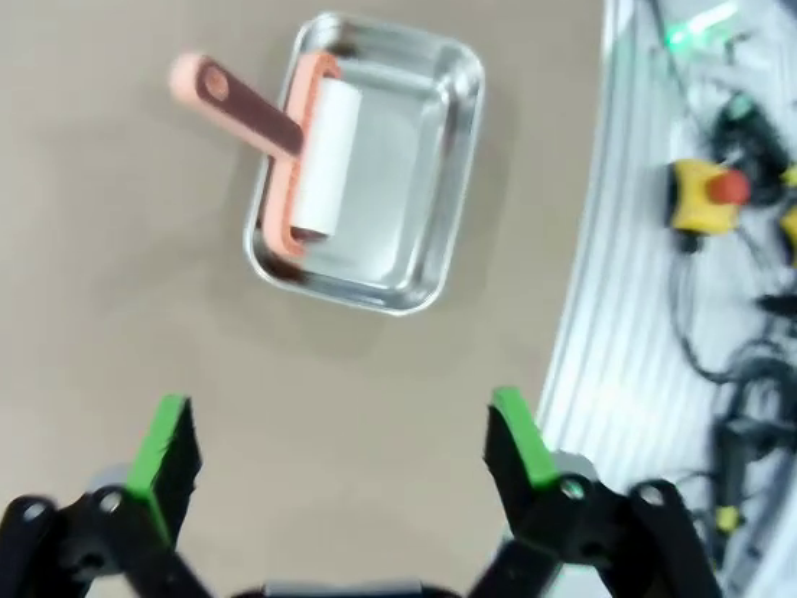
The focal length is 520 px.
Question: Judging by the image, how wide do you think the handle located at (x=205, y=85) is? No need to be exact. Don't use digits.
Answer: Two centimetres

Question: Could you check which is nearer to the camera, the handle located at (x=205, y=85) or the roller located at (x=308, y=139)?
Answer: The handle

